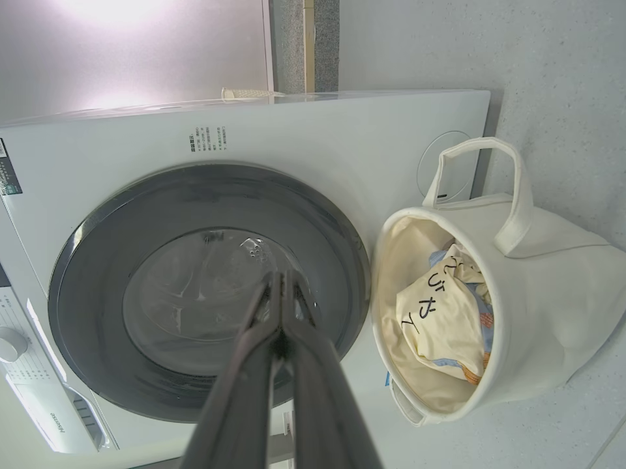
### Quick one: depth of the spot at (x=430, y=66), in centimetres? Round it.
68 centimetres

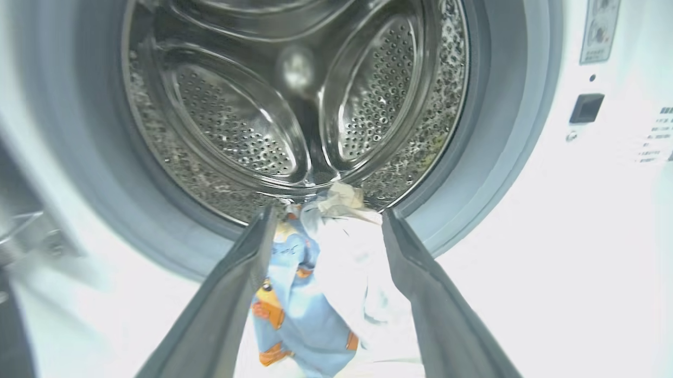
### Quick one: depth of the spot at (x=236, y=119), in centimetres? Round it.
51 centimetres

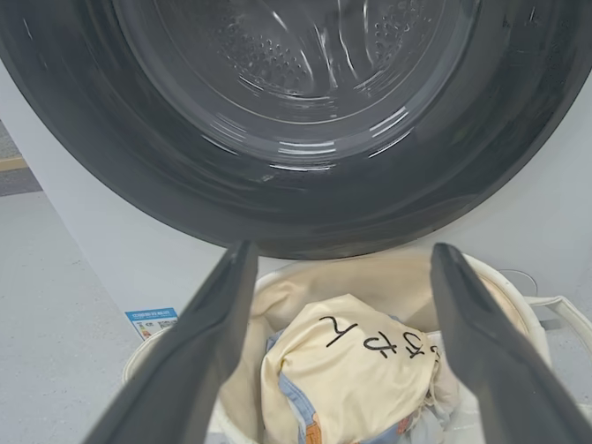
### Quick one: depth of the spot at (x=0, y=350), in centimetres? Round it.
82 centimetres

